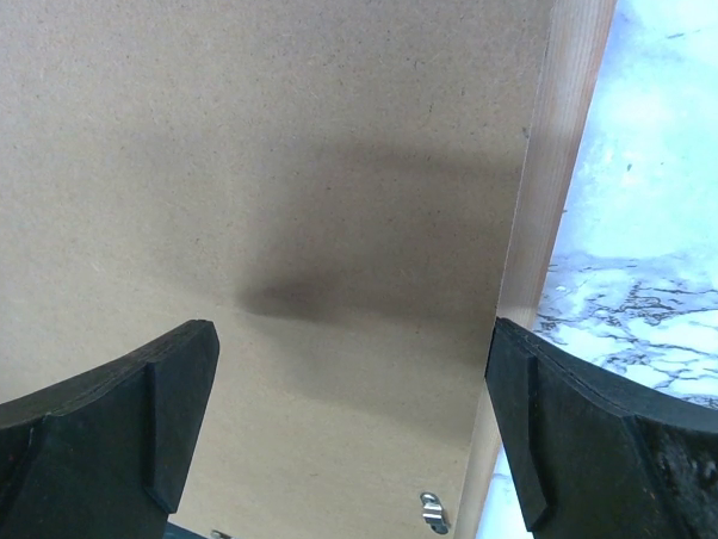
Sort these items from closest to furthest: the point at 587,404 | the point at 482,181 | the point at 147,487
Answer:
the point at 587,404
the point at 147,487
the point at 482,181

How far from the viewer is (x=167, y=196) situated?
0.160 metres

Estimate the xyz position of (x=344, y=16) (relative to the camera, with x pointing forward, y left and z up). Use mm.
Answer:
(116, 4, 63)

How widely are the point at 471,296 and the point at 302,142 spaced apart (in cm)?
6.9

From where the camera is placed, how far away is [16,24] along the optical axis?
0.474ft

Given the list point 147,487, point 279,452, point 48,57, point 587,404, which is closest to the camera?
point 587,404

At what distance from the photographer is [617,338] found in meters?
0.180

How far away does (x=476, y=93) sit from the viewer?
0.115 metres

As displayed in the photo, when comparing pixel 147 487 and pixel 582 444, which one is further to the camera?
pixel 147 487

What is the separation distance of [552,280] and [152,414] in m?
0.140

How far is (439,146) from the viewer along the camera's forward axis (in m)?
0.125

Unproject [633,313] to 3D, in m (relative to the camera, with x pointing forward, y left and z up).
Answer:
(0.172, -0.103, -0.016)

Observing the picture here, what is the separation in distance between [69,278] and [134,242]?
0.046m

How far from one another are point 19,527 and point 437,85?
0.119m

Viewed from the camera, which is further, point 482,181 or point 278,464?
point 278,464

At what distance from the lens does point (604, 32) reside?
0.422 ft

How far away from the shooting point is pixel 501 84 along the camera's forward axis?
0.112 m

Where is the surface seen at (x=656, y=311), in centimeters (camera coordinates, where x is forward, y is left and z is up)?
(17.0, -11.0, -1.6)

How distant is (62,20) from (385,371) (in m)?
0.151

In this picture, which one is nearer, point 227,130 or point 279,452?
point 227,130

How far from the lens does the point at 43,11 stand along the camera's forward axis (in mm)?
140

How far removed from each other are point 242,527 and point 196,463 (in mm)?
56

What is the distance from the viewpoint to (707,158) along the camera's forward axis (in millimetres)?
139
